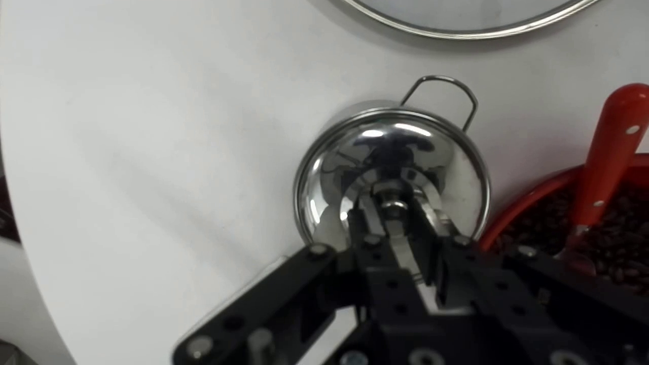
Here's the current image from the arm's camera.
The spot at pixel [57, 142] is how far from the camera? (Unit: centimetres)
25.2 cm

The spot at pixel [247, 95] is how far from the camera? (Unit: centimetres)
23.4 cm

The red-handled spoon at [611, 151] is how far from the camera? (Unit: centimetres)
15.8 cm

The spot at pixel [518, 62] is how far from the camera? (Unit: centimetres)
21.9 cm

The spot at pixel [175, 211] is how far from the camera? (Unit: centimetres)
26.4 cm

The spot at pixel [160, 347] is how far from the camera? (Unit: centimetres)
30.9 cm

